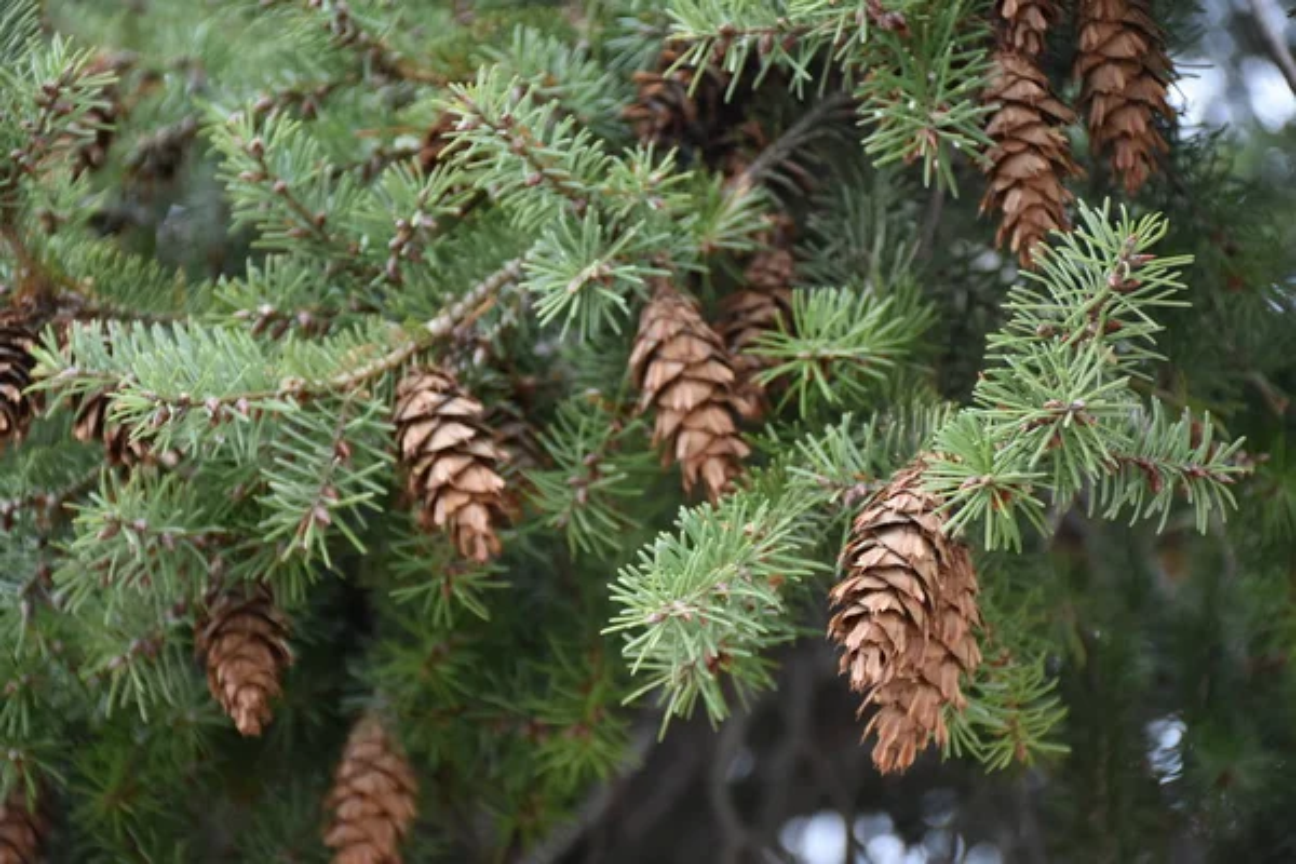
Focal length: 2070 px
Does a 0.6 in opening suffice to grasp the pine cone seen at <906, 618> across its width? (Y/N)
N
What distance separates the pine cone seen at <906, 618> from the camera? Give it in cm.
45.7 cm
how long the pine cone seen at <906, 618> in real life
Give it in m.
0.066 m
